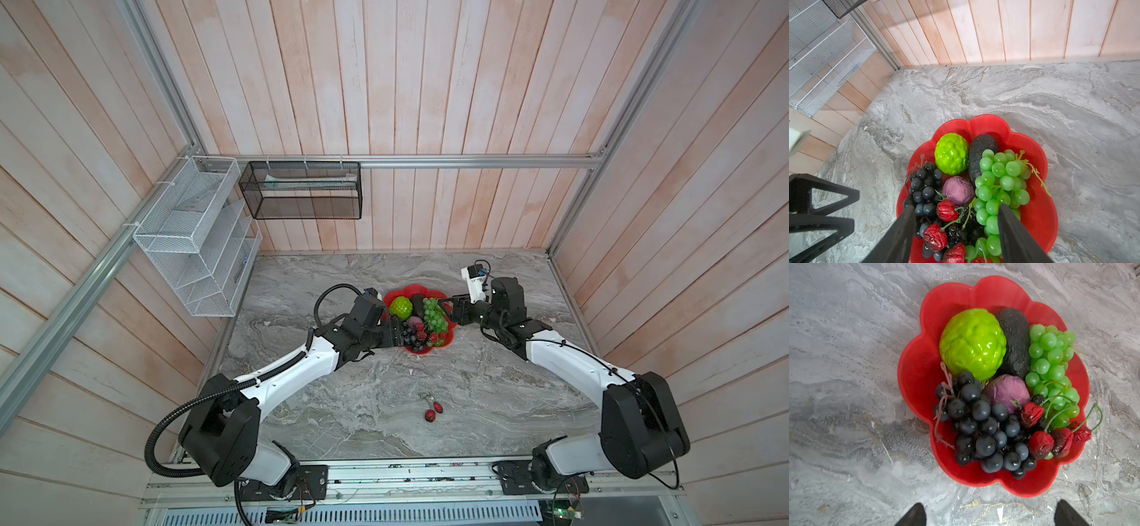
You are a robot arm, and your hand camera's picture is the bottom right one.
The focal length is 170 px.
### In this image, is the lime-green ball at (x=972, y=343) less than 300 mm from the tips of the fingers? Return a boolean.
true

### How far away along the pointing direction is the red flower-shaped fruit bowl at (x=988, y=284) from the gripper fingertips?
203 mm

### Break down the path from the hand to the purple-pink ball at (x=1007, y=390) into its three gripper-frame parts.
right: 22 mm, up: 19 mm, forward: 127 mm

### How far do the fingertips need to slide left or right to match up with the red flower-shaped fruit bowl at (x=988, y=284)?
right: 2 mm

